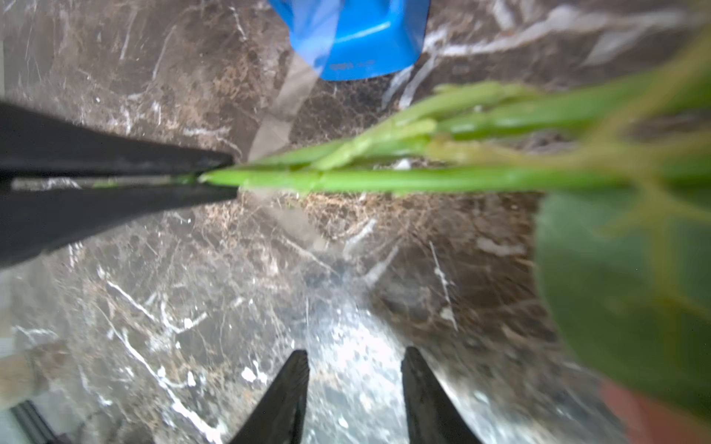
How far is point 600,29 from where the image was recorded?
0.259ft

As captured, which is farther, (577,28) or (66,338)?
(66,338)

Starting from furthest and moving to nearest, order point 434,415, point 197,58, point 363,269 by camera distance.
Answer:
point 197,58
point 363,269
point 434,415

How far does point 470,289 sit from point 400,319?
0.033 meters

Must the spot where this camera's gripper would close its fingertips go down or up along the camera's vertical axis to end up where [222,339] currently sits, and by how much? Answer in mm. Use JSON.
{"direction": "down", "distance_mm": 24}

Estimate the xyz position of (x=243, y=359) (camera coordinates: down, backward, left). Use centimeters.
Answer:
(8.2, -15.8, 7.1)

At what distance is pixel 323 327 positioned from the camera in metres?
0.130

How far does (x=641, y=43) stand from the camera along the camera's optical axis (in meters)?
0.075

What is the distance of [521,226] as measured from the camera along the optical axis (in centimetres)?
9.0

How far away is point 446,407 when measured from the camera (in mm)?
66

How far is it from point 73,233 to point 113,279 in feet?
0.754

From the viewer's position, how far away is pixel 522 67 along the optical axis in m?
0.088

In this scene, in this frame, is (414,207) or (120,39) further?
(120,39)

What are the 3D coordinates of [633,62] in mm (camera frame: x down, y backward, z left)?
(-45, -76, -86)

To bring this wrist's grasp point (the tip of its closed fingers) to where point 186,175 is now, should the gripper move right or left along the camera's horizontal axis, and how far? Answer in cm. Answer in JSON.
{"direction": "left", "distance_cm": 5.8}

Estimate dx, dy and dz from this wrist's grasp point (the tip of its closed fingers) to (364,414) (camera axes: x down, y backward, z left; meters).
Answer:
(0.038, -0.026, -0.004)

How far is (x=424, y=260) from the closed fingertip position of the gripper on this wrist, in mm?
47

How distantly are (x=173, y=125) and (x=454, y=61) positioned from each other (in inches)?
7.43

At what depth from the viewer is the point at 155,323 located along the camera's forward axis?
201 millimetres

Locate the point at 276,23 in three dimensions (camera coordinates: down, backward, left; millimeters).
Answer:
(-100, -135, 43)

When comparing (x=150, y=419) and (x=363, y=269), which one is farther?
(x=150, y=419)

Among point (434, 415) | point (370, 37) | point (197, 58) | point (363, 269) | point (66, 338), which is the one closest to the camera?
point (434, 415)

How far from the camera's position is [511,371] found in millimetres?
94

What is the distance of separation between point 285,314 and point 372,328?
5.3cm

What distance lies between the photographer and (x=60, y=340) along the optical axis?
294 mm

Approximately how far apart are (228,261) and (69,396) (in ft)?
1.082
